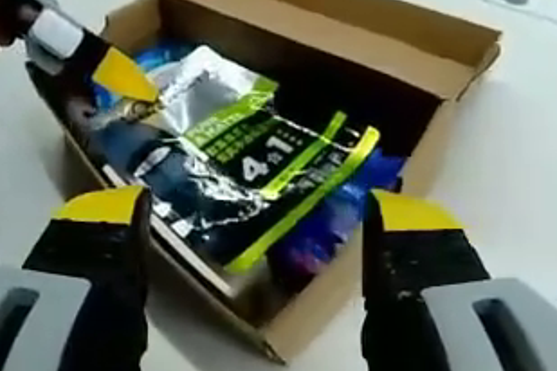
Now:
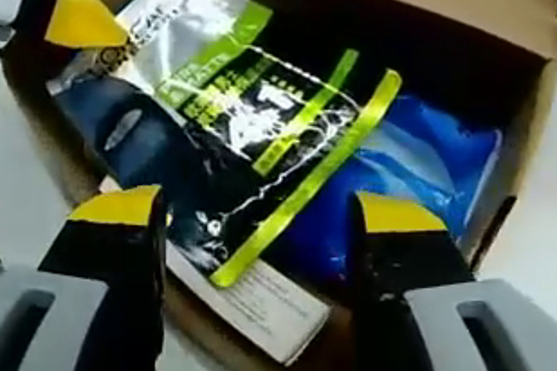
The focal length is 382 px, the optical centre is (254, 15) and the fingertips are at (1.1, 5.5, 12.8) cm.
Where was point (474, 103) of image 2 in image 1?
[392, 137]
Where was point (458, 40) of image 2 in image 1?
[379, 85]
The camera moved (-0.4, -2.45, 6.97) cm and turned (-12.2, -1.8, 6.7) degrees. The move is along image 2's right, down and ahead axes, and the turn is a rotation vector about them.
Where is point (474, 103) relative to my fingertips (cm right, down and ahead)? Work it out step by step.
Match in image 1: (392, 137)
Lens distortion: significant, but it mostly cancels in the depth
With the camera's turn undone = (392, 137) rotated by (12.2, 1.8, -6.7) degrees = (408, 36)
Disparity in y = 36 − 103 = -67 px
Pixels from centre = 36 − 15 = 21 px
Depth = (focal length × move down − pixels from centre × move ahead) / disparity = (382 × (-2.45) − 21 × 6.97) / (-67) = (-935.9 − 146.37) / (-67) = -1082.27 / (-67) = 16.2 cm
Right of the camera ≈ 10.9 cm
Down from the camera ≈ 4.3 cm
From the fingertips = (right, down, depth) − fingertips = (10.9, 4.3, 16.2) − (1.1, 5.5, 12.8) = (9.8, -1.2, 3.4) cm
Between the fingers? no
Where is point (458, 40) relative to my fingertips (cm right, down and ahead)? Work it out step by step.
Match in image 1: (379, 85)
Lens distortion: too large to triangulate
Depth ≈ 14.8 cm
Right of the camera ≈ 8.8 cm
Down from the camera ≈ 1.1 cm
From the fingertips = (right, down, depth) − fingertips = (8.8, 1.1, 14.8) − (1.1, 5.5, 12.8) = (7.7, -4.4, 2.0) cm
Between the fingers? no
